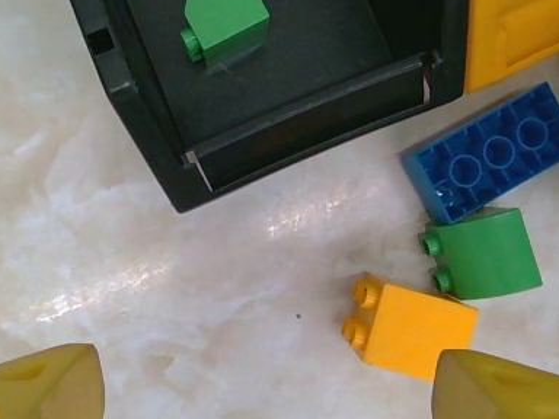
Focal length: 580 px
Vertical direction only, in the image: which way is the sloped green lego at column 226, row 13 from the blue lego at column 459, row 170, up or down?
up
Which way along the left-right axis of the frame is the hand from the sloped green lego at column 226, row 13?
right
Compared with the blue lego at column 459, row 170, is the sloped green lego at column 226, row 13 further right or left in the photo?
left
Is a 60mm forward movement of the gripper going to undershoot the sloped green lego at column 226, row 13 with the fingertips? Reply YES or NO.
YES.
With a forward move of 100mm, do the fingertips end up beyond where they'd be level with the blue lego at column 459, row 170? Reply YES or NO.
NO.
